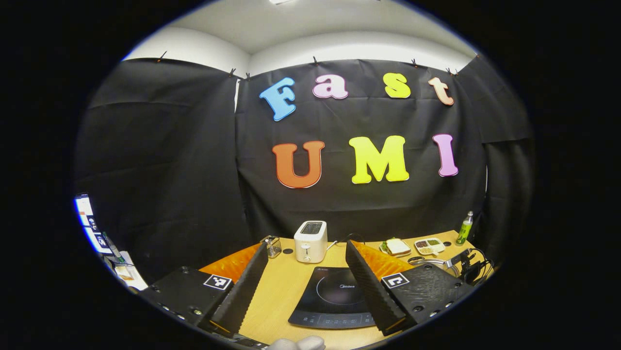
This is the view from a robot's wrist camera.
Checking pixel [332, 251] against pixel [350, 161], the one with less depth is pixel [332, 251].
Measured from the camera, pixel [329, 276] is 17 inches away.
Along the camera's viewing axis, pixel [324, 276] is 18 inches out.
